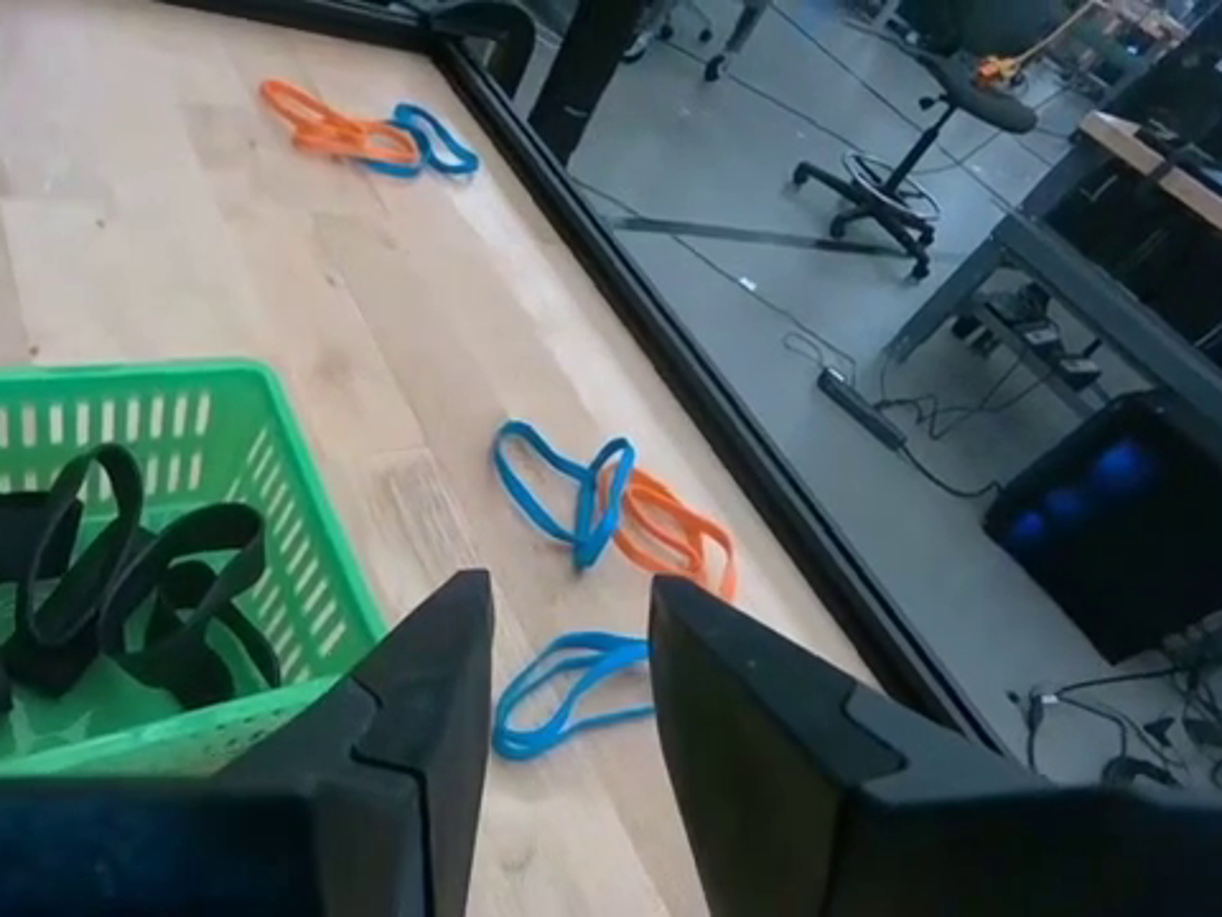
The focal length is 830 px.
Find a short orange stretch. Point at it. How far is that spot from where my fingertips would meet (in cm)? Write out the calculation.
Where the fingertips would meet: at (577, 603), depth ≈ 10.9 cm
Short orange stretch: at (334, 136), depth ≈ 46.8 cm
Ahead = object depth - fingertip depth = 46.8 - 10.9 = 35.9 cm
Right of the fingertips ≈ -10.4 cm
Down from the fingertips ≈ -20.5 cm
Total distance = sqrt(ahead^2 + right^2 + down^2) = sqrt(35.9^2 + (-10.4)^2 + (-20.5)^2) = 42.6 cm
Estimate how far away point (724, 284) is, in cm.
245.9
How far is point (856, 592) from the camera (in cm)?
37.1
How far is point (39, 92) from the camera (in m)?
0.398
